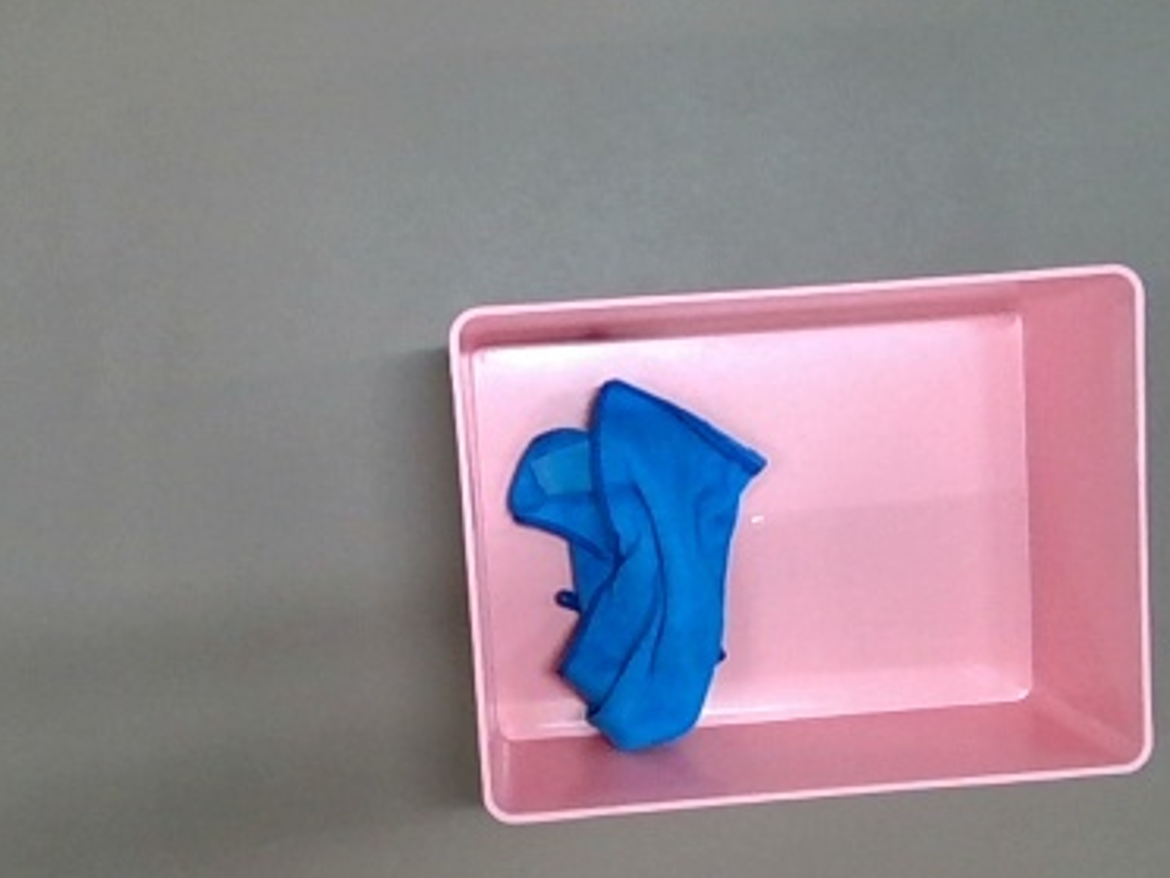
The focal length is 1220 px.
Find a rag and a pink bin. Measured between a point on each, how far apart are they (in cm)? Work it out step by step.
Rag: pixel (633, 558), depth ≈ 63.7 cm
Pink bin: pixel (948, 511), depth ≈ 66.2 cm
Difference in the image plane ≈ 17.7 cm
Depth difference = 66.2 - 63.7 = 2.5 cm
Distance = √(difference in the image plane² + depth difference²) = √(17.7² + 2.5²) = 17.9 cm
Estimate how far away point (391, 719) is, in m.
0.665
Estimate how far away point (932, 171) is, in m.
0.641
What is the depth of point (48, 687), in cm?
65.8
